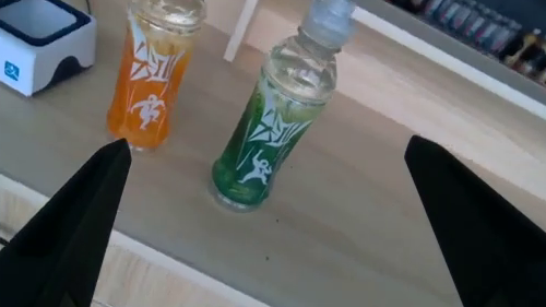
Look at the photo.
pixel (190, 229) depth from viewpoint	15 inches.
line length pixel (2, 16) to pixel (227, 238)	14 inches.
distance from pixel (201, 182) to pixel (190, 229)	3 inches.
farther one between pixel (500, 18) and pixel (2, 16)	Pixel (500, 18).
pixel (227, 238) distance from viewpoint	15 inches.
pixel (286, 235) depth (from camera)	17 inches.
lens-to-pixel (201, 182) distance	17 inches.
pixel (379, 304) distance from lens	17 inches.
